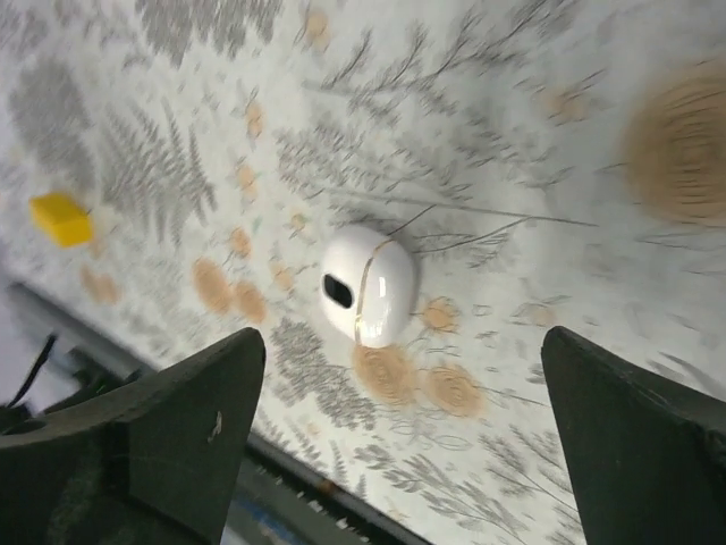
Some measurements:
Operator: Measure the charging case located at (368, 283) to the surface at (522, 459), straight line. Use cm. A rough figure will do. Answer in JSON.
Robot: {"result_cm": 10}
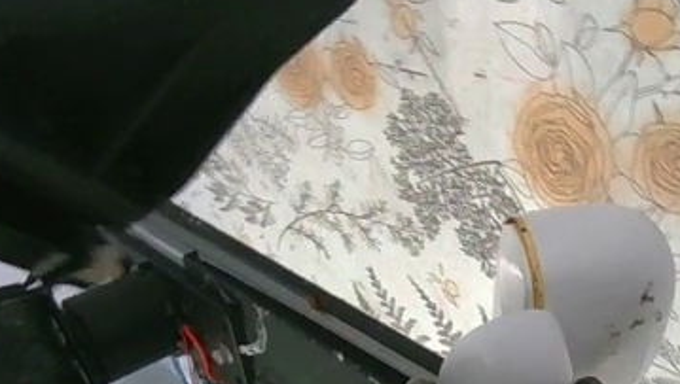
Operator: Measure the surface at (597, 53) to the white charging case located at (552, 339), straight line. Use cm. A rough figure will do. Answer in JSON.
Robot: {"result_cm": 12}
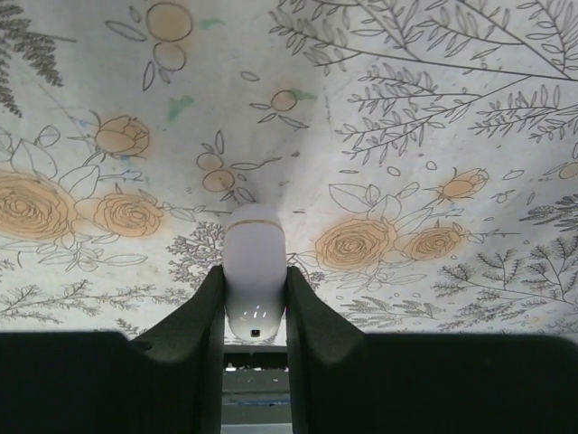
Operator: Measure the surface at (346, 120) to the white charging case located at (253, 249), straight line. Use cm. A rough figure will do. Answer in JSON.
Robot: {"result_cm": 6}
